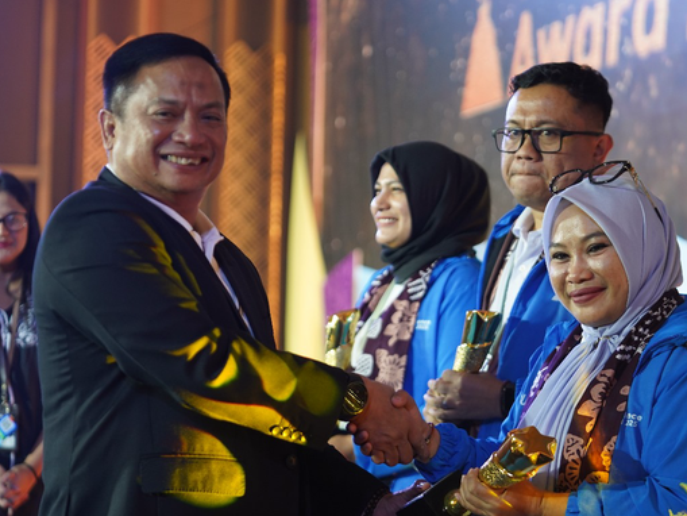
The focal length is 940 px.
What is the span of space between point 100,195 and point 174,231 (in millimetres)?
148

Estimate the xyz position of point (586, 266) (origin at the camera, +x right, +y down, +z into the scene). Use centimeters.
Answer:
(43, 2, 166)

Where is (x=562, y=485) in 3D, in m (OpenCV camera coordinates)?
(0.37, 0.39, 1.59)

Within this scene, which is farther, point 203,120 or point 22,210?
point 22,210

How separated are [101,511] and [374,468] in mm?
1057

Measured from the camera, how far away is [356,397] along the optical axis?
5.85 ft

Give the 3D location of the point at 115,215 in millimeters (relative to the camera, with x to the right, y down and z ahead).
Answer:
(-401, -75, 1665)

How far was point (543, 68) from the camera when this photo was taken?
2331mm

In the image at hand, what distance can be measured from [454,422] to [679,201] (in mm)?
1066

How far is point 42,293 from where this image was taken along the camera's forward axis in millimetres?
1660

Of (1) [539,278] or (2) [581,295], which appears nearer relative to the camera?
(2) [581,295]

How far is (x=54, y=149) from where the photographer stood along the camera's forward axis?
5.34 m

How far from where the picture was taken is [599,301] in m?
1.65

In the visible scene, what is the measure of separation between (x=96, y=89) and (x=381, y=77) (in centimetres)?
170

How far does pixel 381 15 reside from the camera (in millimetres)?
4837

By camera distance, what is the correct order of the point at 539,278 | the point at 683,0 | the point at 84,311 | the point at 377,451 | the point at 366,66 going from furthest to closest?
1. the point at 366,66
2. the point at 683,0
3. the point at 539,278
4. the point at 377,451
5. the point at 84,311

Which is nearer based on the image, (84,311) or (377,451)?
(84,311)

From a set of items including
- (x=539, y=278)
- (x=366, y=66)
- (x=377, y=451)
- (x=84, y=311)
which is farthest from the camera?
(x=366, y=66)

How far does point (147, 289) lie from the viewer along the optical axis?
160cm

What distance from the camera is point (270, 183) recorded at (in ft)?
18.5

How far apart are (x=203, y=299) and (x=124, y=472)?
1.08 ft

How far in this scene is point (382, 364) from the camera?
102 inches

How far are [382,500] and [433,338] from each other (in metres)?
0.61
